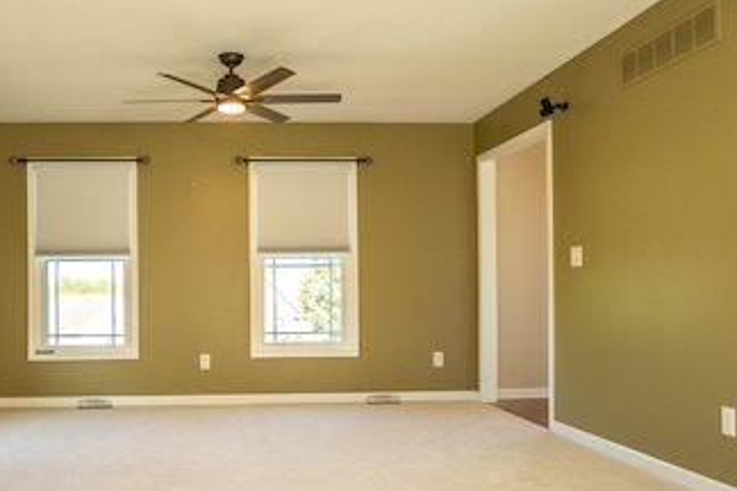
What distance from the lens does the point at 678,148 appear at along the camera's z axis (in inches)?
152

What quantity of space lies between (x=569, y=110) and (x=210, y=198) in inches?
119

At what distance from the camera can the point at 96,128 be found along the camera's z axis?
5679mm

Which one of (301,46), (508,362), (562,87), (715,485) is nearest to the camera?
(715,485)

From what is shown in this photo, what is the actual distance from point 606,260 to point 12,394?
497cm

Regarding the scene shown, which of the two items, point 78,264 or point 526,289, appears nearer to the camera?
point 78,264

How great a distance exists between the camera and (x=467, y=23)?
4.17 meters

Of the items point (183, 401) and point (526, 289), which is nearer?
point (183, 401)

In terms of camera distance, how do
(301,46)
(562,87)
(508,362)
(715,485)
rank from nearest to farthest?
(715,485) < (301,46) < (562,87) < (508,362)

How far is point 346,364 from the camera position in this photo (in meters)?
6.11

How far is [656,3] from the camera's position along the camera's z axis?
161 inches

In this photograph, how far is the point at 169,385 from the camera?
5.70 meters

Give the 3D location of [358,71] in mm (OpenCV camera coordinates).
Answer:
(-125, -1243, 4844)

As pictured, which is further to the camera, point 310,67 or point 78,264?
point 78,264

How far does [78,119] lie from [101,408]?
2644 mm

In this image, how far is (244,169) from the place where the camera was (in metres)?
5.97

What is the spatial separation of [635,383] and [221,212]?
360 centimetres

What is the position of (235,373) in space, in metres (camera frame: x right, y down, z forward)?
(-1.28, 1.22, 5.86)

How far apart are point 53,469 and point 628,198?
379cm

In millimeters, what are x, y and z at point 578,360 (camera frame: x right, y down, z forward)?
(1390, 815, 4738)

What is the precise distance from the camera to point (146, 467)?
3.55m

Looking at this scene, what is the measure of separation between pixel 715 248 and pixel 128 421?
408 cm

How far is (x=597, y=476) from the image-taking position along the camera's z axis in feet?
12.5
